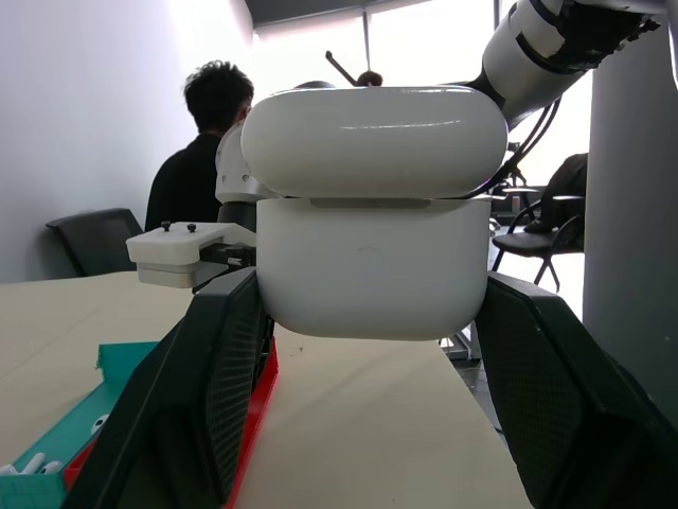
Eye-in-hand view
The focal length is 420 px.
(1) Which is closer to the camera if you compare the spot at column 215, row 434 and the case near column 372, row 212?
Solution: spot at column 215, row 434
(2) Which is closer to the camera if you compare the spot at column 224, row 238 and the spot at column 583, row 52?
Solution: spot at column 224, row 238
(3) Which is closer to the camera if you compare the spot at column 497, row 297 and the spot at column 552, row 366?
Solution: spot at column 552, row 366
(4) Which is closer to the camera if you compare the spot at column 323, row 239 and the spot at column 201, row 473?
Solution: spot at column 201, row 473
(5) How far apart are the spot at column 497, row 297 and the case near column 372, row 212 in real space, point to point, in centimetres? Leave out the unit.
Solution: 3.1
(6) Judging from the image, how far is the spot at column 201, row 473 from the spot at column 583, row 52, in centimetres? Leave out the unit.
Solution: 31.4
